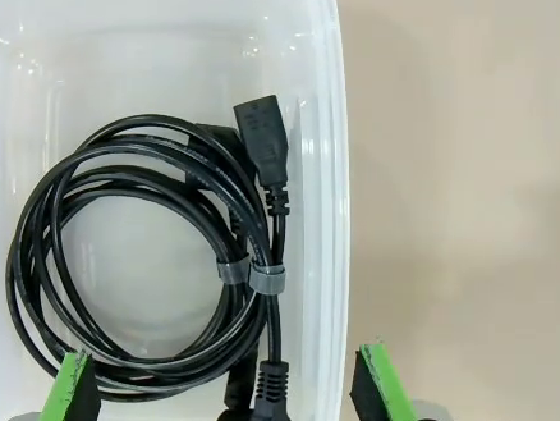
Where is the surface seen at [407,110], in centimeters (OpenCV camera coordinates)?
(8.6, -6.6, 29.8)

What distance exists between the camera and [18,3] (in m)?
0.20

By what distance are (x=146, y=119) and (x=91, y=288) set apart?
0.12 meters

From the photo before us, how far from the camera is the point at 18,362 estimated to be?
0.876ft

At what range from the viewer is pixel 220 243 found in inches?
10.21

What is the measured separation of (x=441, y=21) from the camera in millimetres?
295

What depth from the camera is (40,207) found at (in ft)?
0.82

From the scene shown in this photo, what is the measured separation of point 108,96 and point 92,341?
15.3cm

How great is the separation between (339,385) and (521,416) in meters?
0.25

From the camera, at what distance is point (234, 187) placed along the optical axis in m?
0.23

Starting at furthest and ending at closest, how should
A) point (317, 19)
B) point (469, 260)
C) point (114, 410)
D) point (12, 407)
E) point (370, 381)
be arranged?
1. point (469, 260)
2. point (114, 410)
3. point (12, 407)
4. point (317, 19)
5. point (370, 381)

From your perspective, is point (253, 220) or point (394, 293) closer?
point (253, 220)

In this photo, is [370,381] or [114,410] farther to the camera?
[114,410]

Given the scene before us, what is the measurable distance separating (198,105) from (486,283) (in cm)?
23.5

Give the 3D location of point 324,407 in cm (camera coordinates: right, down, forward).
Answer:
(2.1, 8.6, 19.0)

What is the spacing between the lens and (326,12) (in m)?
0.18

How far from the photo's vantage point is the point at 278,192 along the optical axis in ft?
0.71
